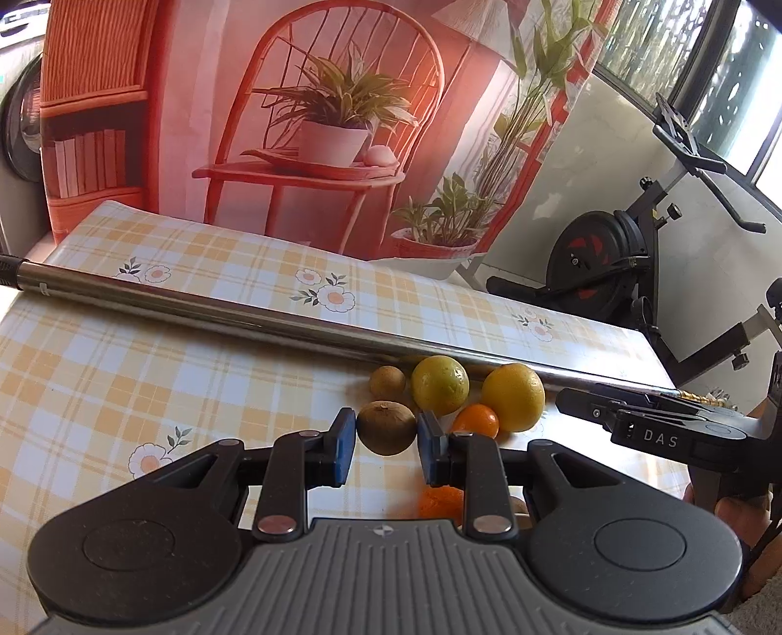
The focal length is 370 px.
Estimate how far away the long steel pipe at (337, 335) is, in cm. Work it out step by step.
Real span ≈ 2.5 cm
Endpoints: (333, 355), (340, 324)
Span in the image = √((340 - 333)² + (355 - 324)²) = 32 px
Depth = focal length · real span / span in the image = 370 · 2.5 / 32 = 28.9 cm
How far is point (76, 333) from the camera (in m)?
0.222
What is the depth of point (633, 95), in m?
1.016
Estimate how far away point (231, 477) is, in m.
0.080
